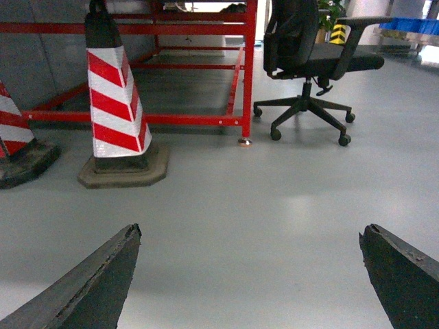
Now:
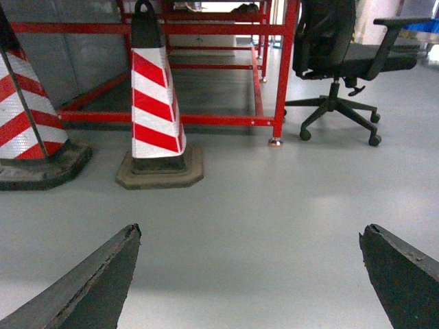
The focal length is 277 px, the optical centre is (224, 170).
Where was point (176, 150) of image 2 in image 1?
[137, 149]
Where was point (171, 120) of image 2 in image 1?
[130, 119]
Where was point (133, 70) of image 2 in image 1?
[89, 70]
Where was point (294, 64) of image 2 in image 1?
[265, 63]
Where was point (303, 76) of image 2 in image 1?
[274, 76]
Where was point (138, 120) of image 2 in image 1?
[96, 119]
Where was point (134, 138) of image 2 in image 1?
[94, 138]
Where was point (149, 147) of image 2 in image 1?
[109, 146]
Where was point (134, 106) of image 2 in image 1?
[92, 106]
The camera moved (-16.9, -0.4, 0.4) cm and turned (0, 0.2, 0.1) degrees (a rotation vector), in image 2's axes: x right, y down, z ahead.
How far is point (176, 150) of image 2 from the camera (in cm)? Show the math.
In image 1: (137, 149)
Lens distortion: small
Corrected for the turn = (137, 149) rotated by (0, -0.2, -0.1) degrees = (136, 149)
Shift in x = 136 − 176 = -40 px
Pixels from centre = 136 − 224 = -88 px
Depth = (focal length × move right − pixels from centre × move ahead) / shift = (277 × (-16.9) − (-88) × 0.4) / (-40) = (-4681.3 − (-35.2)) / (-40) = -4646.1 / (-40) = 116.2 cm
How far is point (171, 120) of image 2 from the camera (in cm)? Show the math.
In image 1: (130, 119)
Lens distortion: small
Corrected for the turn = (130, 119) rotated by (0, -0.2, -0.1) degrees = (129, 119)
Shift in x = 129 − 171 = -42 px
Pixels from centre = 129 − 224 = -95 px
Depth = (focal length × move right − pixels from centre × move ahead) / shift = (277 × (-16.9) − (-95) × 0.4) / (-42) = (-4681.3 − (-38)) / (-42) = -4643.3 / (-42) = 110.6 cm
